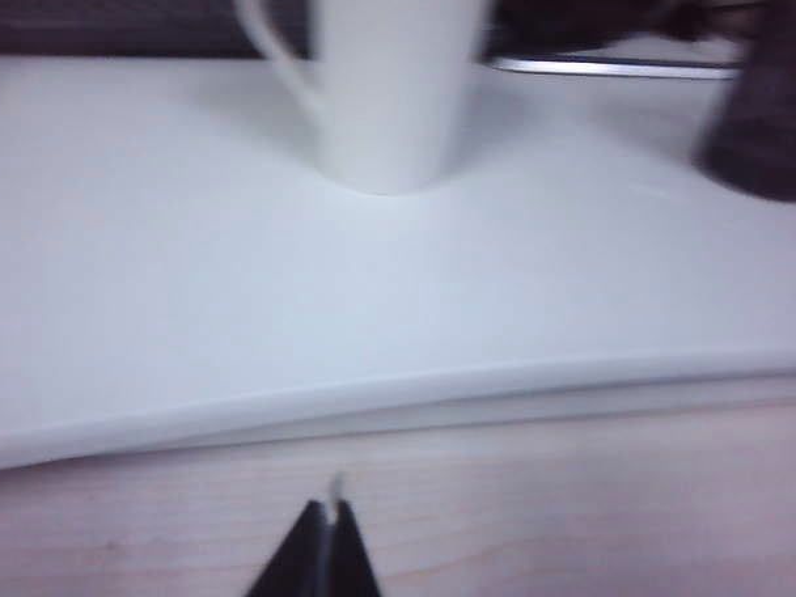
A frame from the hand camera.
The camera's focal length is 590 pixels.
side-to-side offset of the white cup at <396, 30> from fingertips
1.1 centimetres right
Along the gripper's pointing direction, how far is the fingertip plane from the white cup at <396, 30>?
about 20.7 centimetres
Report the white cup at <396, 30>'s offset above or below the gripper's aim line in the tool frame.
5.1 centimetres up
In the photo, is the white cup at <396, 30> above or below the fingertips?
above
